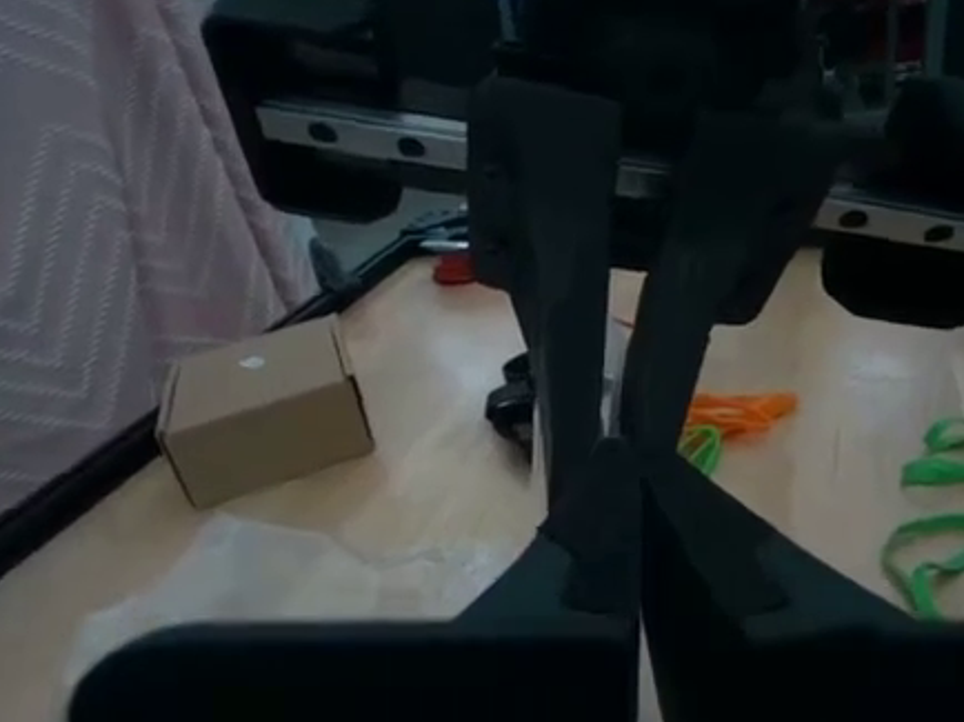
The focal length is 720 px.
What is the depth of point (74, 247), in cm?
102.1
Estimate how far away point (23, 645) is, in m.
0.323
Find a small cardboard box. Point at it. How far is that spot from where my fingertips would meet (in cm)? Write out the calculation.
Where the fingertips would meet: at (639, 472), depth ≈ 11.0 cm
Small cardboard box: at (260, 414), depth ≈ 39.0 cm
Ahead = object depth - fingertip depth = 39.0 - 11.0 = 28.0 cm
Right of the fingertips ≈ -18.0 cm
Down from the fingertips ≈ 1.8 cm
Distance = √(ahead² + right² + down²) = √(28.0² + (-18.0)² + 1.8²) = 33.3 cm
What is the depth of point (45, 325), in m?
0.983
